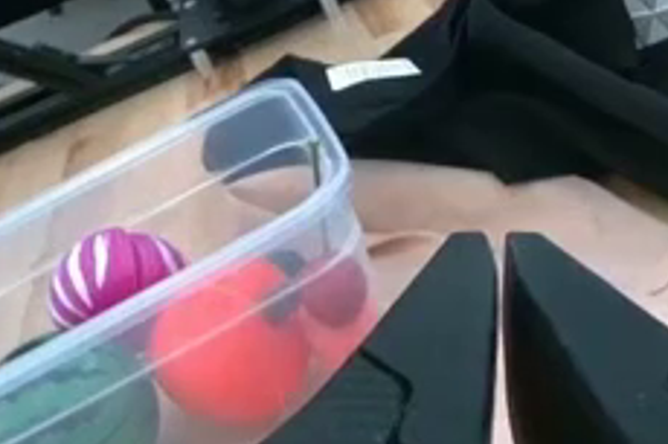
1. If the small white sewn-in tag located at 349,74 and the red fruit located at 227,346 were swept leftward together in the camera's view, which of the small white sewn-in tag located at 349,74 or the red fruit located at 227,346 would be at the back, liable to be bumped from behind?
the small white sewn-in tag
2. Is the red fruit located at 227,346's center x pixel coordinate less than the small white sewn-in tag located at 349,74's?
yes
